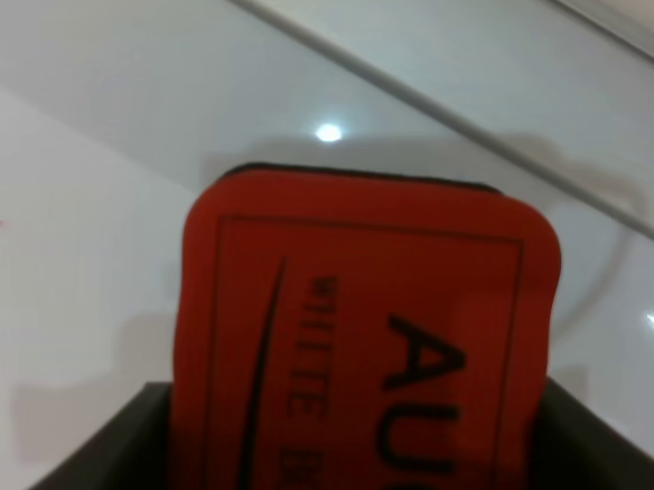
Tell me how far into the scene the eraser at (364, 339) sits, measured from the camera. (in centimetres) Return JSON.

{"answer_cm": 9.5}

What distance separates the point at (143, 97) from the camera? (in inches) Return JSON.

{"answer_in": 7.9}

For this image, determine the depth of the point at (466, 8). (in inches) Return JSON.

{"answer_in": 7.9}

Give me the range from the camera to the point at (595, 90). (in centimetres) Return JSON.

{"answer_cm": 20.5}

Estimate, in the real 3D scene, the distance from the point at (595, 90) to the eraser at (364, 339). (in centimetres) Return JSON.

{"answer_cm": 14.6}

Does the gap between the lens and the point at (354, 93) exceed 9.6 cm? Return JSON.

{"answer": true}

